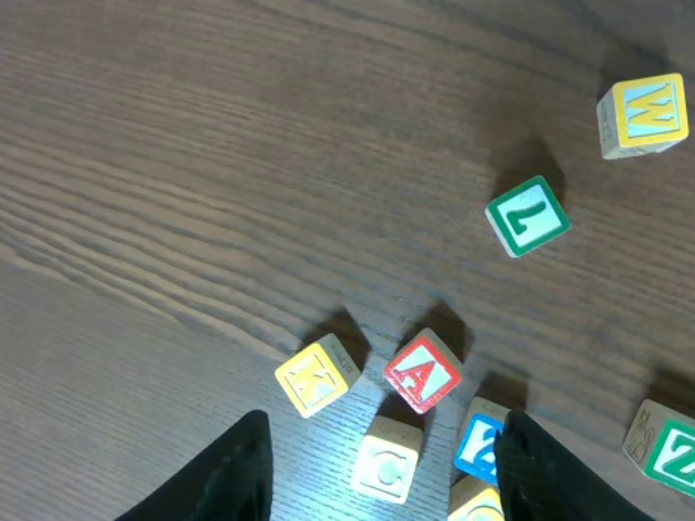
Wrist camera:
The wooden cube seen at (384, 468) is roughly 3 cm across.
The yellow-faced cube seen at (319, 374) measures 4 cm across.
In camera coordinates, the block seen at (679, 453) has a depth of 22 cm.
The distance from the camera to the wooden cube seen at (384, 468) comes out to 24 cm.
